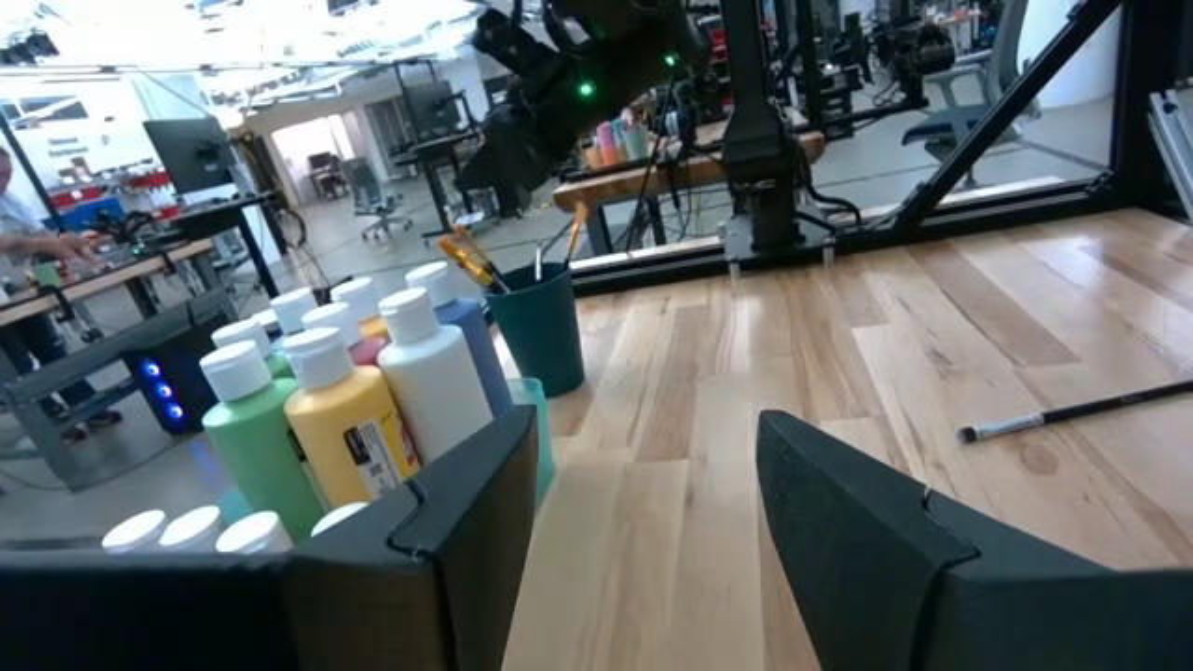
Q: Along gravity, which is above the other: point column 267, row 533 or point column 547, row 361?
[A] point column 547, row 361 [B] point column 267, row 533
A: B
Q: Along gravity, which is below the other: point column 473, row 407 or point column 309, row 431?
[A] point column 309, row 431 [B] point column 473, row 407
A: B
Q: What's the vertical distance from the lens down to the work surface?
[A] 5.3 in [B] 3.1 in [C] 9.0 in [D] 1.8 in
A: C
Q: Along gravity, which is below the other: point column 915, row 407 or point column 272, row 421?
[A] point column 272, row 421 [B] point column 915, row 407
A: B
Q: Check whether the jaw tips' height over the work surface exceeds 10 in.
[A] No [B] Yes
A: A
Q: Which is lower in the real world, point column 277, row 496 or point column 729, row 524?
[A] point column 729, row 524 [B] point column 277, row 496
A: A
